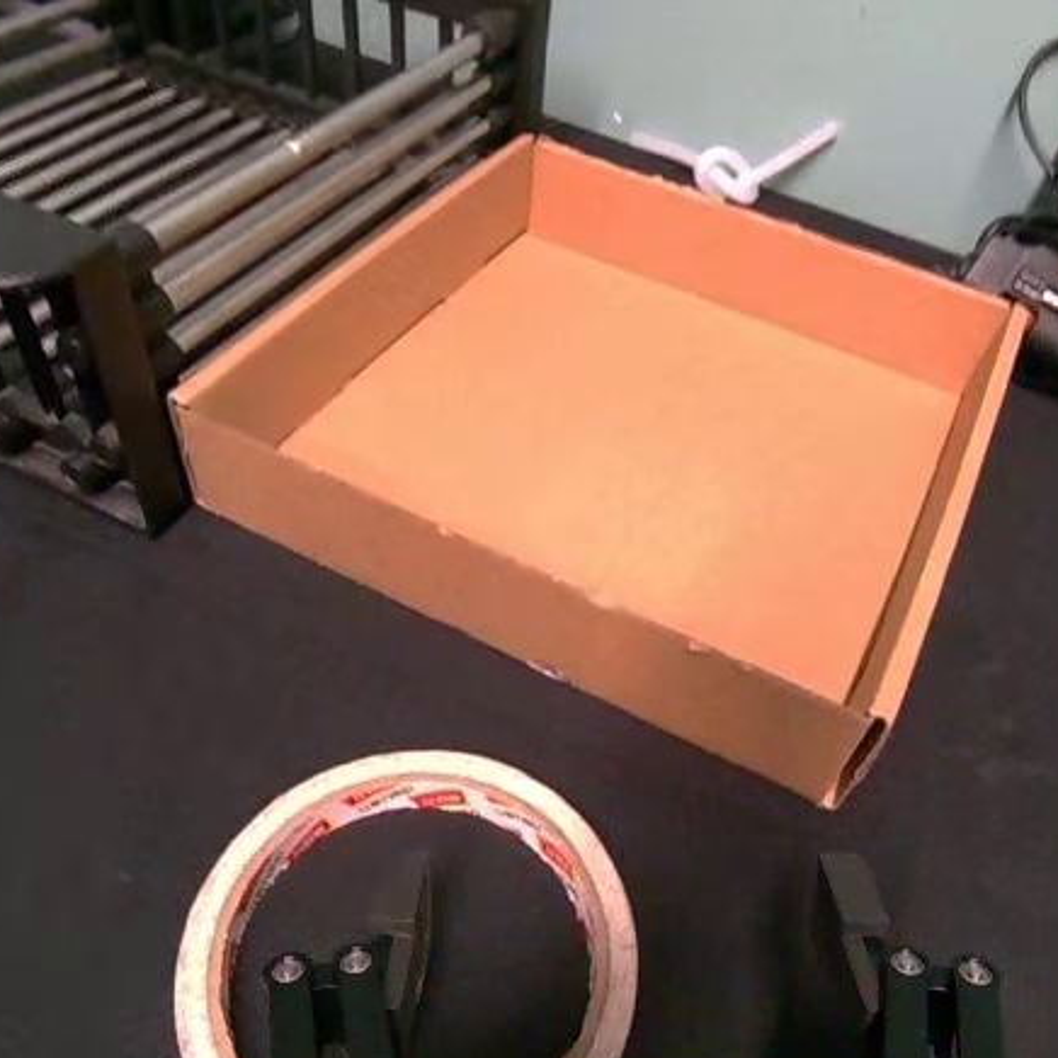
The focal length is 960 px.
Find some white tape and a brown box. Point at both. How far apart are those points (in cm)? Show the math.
White tape: at (452, 782), depth ≈ 22.1 cm
Brown box: at (646, 435), depth ≈ 31.9 cm
Gap in the image plane ≈ 10.9 cm
Depth gap = 31.9 − 22.1 = 9.8 cm
Distance = √(gap in the image plane² + depth gap²) = √(10.9² + 9.8²) = 14.7 cm
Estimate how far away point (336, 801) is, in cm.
21.5
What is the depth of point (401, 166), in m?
0.32
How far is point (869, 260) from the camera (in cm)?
33.9
